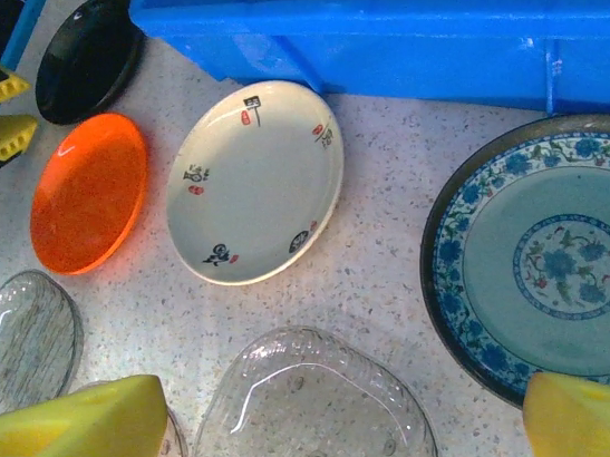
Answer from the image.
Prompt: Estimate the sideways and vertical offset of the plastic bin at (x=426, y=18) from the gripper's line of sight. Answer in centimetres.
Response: right: 3.5, then up: 7.3

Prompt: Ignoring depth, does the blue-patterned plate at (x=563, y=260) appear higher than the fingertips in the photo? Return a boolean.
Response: true

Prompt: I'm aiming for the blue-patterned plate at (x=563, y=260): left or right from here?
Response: right

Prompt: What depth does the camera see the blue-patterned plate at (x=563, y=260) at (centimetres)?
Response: 21.9

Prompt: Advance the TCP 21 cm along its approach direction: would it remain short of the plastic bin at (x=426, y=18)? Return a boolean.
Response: false

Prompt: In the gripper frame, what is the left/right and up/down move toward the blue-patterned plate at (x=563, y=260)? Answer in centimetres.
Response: right: 11.3, then down: 3.6

